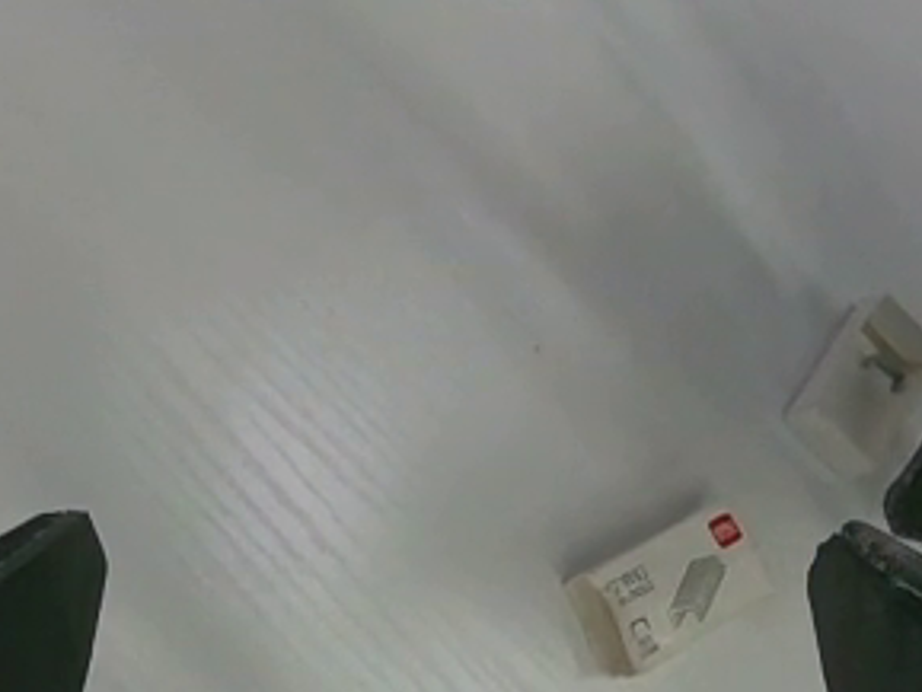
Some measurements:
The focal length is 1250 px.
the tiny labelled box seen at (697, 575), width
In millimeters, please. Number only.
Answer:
28
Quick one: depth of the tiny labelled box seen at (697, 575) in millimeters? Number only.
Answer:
342
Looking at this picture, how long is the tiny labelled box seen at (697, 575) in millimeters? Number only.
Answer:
53
